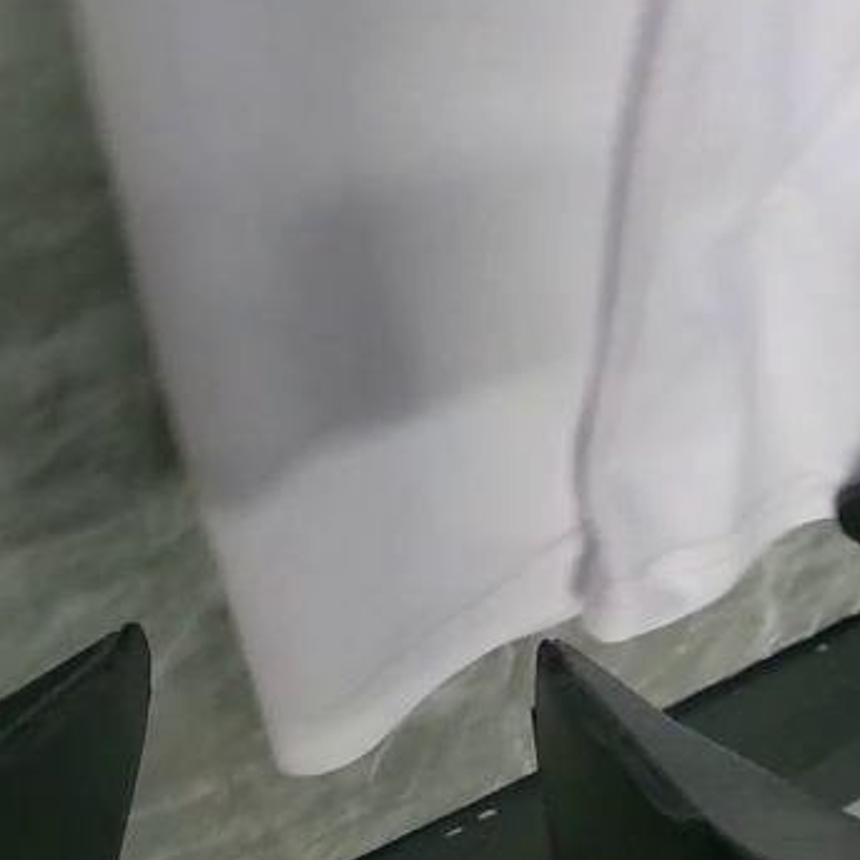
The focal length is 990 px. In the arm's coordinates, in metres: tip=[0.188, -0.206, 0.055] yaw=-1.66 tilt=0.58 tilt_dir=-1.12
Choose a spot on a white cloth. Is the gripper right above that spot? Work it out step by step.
White cloth: at (557, 246)
Going straight down, the gripper lands at: (224, 510)
Error right in the image ≈ 0.070 m
Error up in the image ≈ 0.040 m
Image right, in the arm's axes = (cos(yaw), sin(yaw)) = (cos(-1.66), sin(-1.66)) = (-0.089, -0.996)
Image up, in the arm's axes = (-sin(yaw), cos(yaw)) = (0.996, -0.089)
Move = error right × image right + error up × image up = 0.070 × (-0.089, -0.996) + 0.040 × (0.996, -0.089) = (0.034, -0.073) m
Goal = tip + move = (0.188, -0.206) + (0.034, -0.073) = (0.222, -0.279) m
Distance to move = √(0.034² + (-0.073)²) = 0.081 m
Lined up (within 0.02 m)? 0.081 ≥ 0.02, so no
